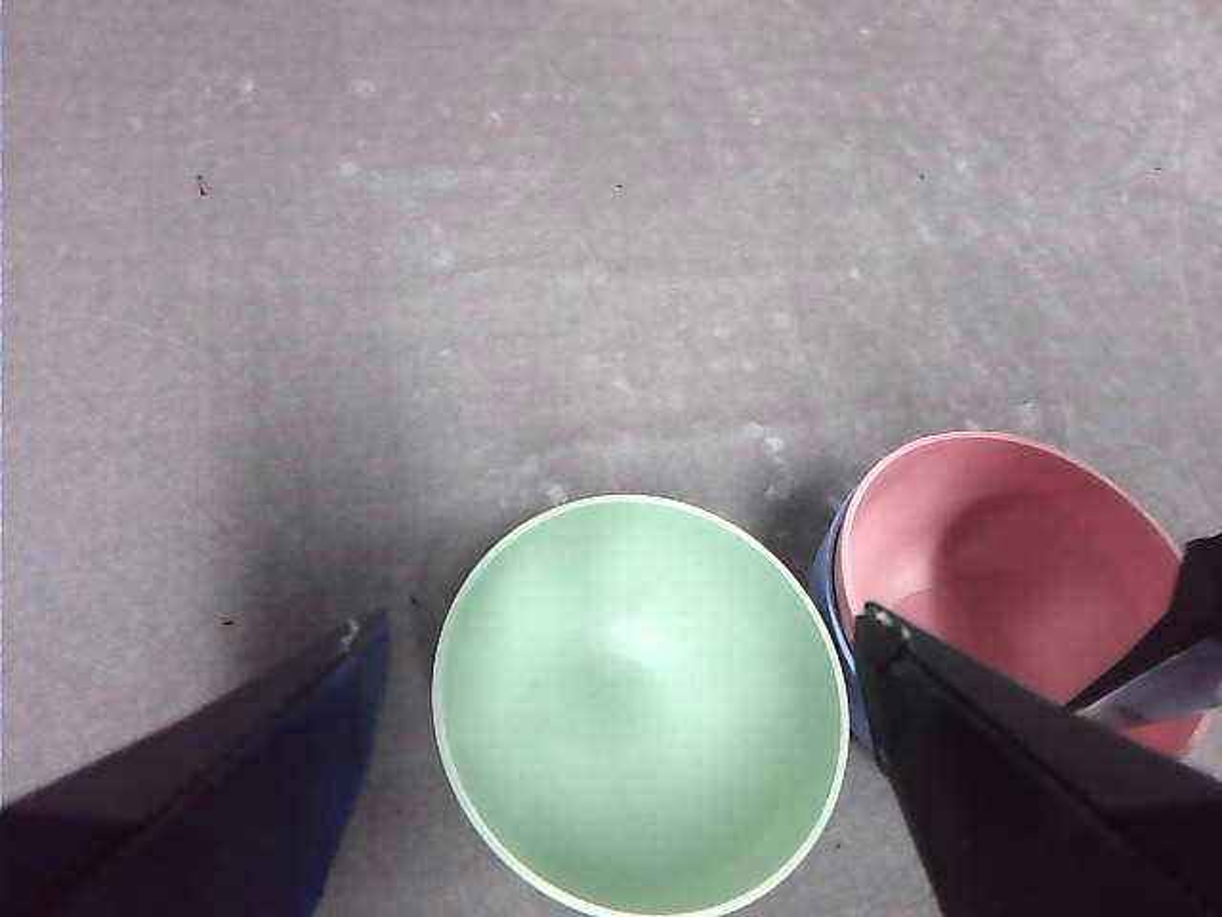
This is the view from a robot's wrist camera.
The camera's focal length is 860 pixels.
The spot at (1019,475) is 2.8 inches above the table.
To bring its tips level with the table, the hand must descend 9.5 inches.
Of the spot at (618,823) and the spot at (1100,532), the spot at (1100,532) is higher.
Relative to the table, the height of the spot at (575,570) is 1.5 inches.
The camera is 14.4 inches above the table.
